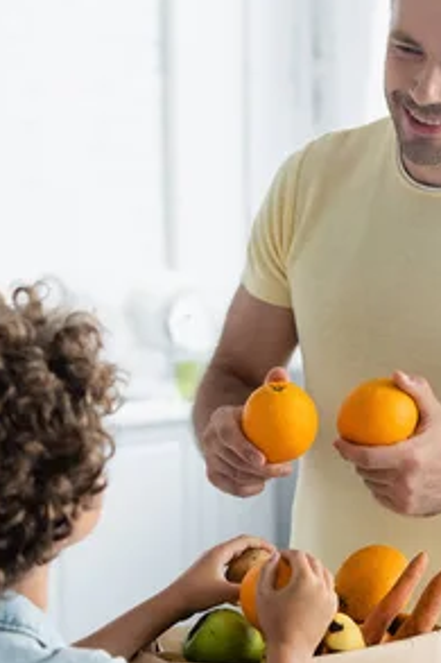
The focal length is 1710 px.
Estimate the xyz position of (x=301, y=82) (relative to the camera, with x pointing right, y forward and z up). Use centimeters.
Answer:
(22, 457, 67)

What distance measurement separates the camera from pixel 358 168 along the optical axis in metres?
1.87

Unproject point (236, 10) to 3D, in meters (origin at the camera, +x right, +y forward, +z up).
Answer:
(0.04, 4.43, 0.83)

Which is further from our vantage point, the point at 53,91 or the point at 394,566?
the point at 53,91

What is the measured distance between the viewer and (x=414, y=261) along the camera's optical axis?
177cm

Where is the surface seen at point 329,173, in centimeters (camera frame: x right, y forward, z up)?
(12, 189, 18)

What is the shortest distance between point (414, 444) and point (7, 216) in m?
2.58

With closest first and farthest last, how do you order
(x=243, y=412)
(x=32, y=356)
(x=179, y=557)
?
(x=32, y=356) → (x=243, y=412) → (x=179, y=557)

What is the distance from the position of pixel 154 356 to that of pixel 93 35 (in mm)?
790

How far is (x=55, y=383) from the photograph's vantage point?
1.03m

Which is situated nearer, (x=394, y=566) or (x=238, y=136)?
(x=394, y=566)

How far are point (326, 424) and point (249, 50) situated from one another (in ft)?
9.08

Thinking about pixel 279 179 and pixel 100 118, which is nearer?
pixel 279 179

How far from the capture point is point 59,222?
410cm

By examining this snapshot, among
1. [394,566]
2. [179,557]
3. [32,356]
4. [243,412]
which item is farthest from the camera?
[179,557]

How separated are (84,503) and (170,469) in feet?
9.53

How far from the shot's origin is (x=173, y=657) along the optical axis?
1.27 m

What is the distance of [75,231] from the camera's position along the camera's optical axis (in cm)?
414

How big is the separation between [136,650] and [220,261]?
3196mm

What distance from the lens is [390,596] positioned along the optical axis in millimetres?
1291

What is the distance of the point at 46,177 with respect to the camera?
408cm

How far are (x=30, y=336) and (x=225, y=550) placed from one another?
1.18ft

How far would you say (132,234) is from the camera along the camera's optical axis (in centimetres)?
426
